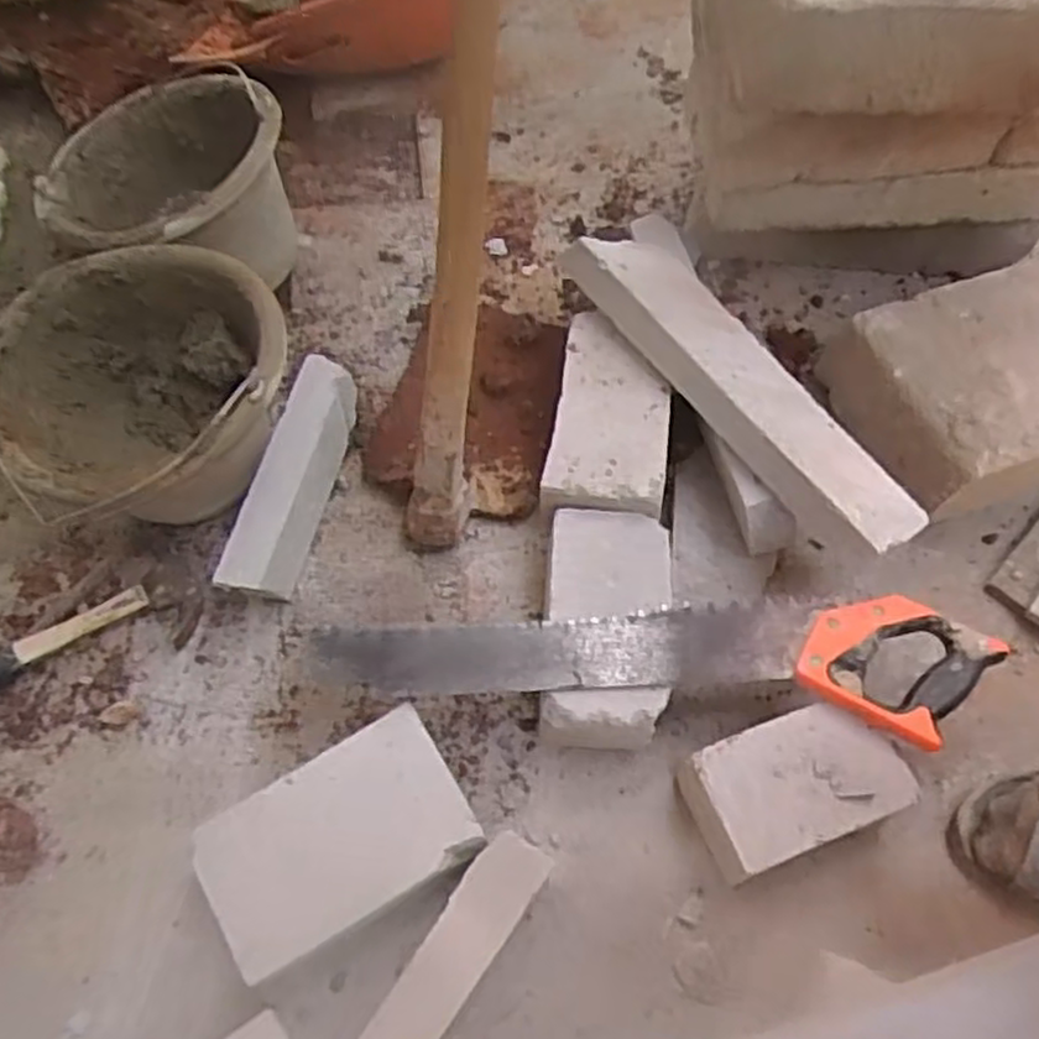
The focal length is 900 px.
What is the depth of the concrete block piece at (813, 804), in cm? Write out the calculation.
Opposite edges: (697, 829), (891, 742)
True size ~ 17.0 cm
Apparent size = sqrt((891 - 697)**2 + (829 - 742)**2) = 213 px
Depth = focal length * true size / apparent size = 900 * 17.0 / 213 = 71.8 cm
